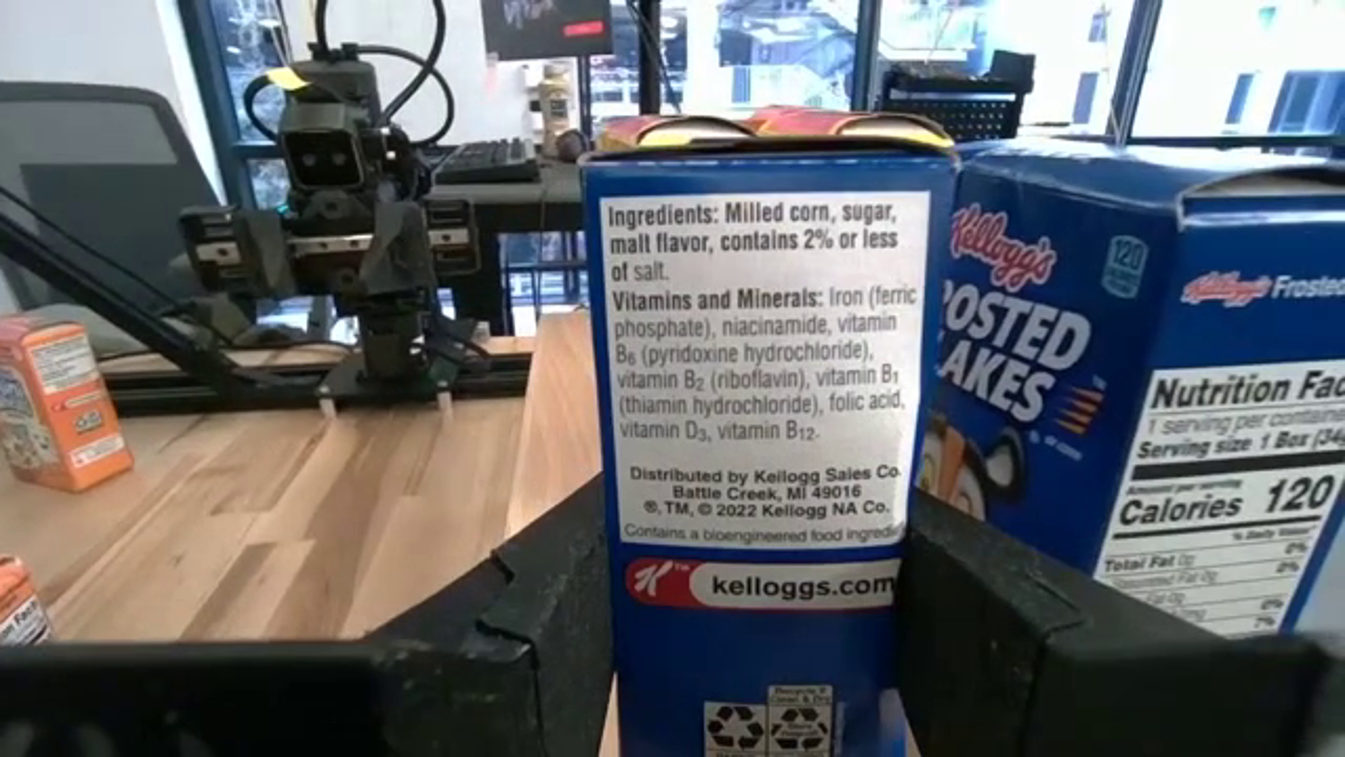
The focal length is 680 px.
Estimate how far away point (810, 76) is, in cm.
346.5
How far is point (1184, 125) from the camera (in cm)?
370.6
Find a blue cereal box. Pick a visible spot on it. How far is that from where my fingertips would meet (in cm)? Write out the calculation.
Where the fingertips would meet: at (753, 495), depth ≈ 10.9 cm
Blue cereal box: at (761, 421), depth ≈ 7.7 cm
Forward = object depth − fingertip depth = 7.7 − 10.9 = -3.2 cm
Right of the fingertips ≈ -0.2 cm
Down from the fingertips ≈ -1.4 cm
Total distance = √(forward² + right² + down²) = √((-3.2)² + (-0.2)² + (-1.4)²) = 3.5 cm
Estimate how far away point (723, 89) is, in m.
3.465
